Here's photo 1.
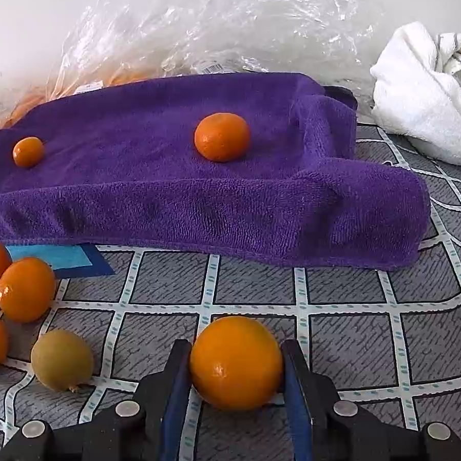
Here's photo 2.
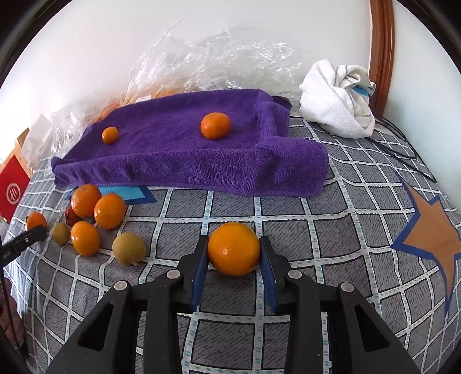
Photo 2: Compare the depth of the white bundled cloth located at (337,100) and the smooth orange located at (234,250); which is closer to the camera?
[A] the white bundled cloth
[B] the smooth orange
B
